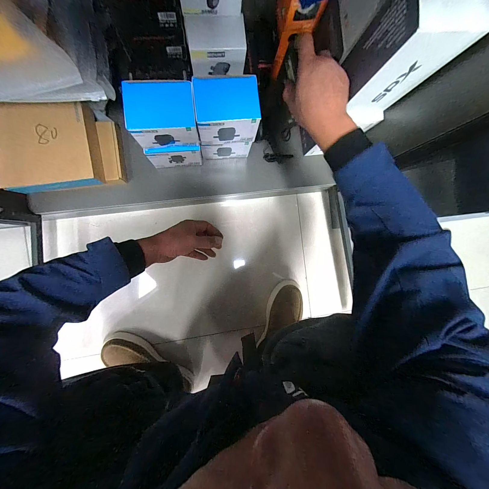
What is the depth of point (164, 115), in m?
0.382
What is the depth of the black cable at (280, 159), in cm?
60.1
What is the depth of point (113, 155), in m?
0.503
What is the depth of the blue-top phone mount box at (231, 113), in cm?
44.2
